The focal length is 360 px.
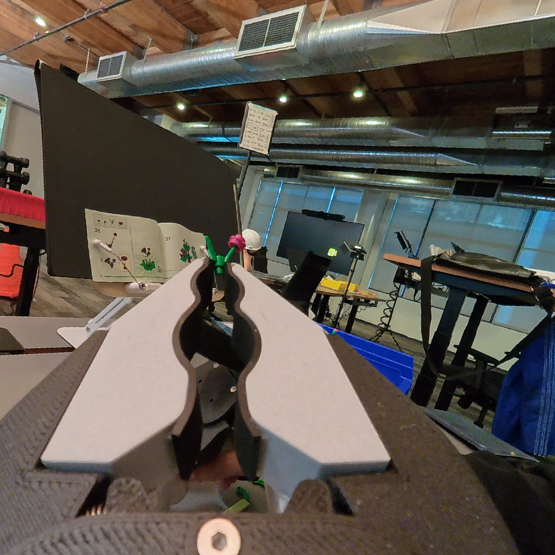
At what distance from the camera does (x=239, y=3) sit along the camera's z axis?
3.852m

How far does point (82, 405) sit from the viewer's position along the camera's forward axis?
0.068m

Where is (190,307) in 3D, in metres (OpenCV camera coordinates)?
(-0.026, 0.009, 0.101)

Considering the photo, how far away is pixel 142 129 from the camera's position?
59.3cm

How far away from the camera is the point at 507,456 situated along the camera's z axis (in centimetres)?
65.8

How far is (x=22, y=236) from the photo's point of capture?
1507 mm

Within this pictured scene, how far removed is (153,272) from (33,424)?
0.515m

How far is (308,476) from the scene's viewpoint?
6.5 centimetres

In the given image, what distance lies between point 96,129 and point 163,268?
0.228m

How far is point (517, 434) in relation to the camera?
1.996 meters

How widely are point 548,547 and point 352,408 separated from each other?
0.343m

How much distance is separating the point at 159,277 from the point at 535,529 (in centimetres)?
50.9

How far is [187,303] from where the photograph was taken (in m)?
0.102

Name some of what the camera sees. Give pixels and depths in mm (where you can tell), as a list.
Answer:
- magenta bud (236,240): 170 mm
- green flower stem (219,261)
- instruction booklet (145,251): 545 mm

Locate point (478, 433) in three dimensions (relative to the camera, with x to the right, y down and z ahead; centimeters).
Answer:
(36.7, 30.0, 73.4)
